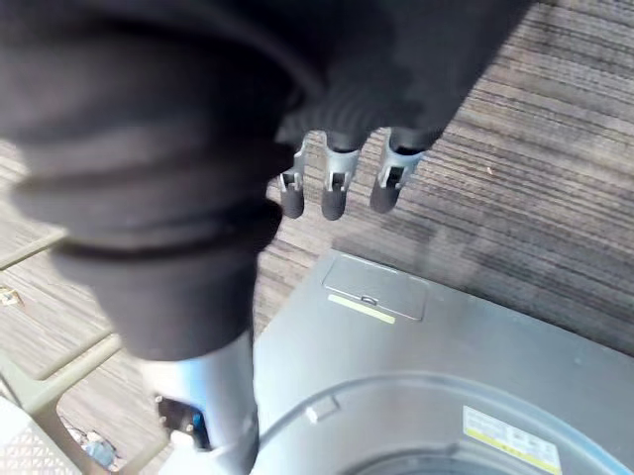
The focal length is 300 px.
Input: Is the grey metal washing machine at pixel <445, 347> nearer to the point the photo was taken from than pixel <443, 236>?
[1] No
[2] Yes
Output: 2
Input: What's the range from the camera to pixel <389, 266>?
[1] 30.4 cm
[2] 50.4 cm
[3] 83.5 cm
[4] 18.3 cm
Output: 2
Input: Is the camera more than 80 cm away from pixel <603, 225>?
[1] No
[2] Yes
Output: 1
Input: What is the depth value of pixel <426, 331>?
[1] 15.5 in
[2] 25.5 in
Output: 1
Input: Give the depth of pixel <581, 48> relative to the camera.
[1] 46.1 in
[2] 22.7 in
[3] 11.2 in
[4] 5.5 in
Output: 3
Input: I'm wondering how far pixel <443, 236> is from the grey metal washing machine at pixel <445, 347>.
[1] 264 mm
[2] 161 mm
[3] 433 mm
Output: 2
